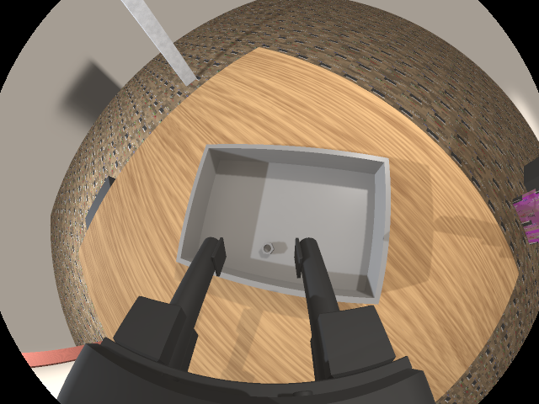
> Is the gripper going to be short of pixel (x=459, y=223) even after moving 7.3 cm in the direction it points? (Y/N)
N
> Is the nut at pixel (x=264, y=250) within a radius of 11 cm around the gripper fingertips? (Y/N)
Y
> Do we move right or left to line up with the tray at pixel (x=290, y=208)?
right
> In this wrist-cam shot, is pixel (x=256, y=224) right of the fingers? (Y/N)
N
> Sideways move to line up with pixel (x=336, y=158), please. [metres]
0.080 m to the right
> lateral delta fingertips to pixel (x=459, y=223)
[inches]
11.0 in to the right
